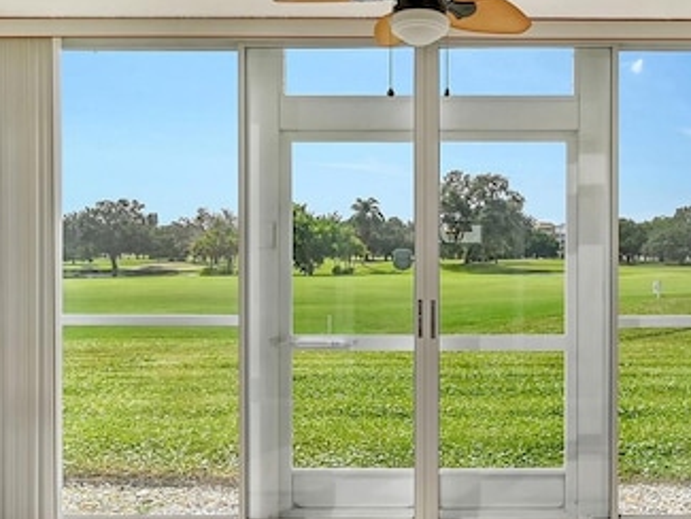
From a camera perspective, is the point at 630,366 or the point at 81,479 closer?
the point at 630,366

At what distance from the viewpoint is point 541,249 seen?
3.17m

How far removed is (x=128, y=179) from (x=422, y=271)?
1674mm

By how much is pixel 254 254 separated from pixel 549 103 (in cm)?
168

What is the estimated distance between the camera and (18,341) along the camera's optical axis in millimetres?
3394

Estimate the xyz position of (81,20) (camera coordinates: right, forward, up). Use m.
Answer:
(-1.27, 3.29, 1.17)

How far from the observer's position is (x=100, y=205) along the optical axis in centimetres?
358

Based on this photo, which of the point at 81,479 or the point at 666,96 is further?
the point at 81,479

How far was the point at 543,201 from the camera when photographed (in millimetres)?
3156

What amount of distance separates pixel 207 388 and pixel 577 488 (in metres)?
2.15

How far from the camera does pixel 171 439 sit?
162 inches

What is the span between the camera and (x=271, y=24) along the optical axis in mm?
3203

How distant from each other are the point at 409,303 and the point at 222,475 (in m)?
1.62

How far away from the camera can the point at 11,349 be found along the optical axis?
3.40 m

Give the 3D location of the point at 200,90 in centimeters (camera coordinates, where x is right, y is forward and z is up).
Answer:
(-78, 363, 93)

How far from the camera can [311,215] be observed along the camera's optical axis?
3.30m

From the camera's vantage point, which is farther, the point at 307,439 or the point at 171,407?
the point at 171,407

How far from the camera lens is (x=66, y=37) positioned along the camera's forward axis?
3.33 meters

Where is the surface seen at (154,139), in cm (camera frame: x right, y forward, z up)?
(-102, 363, 66)

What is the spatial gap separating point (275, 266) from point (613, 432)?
191cm

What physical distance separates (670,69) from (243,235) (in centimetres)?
235
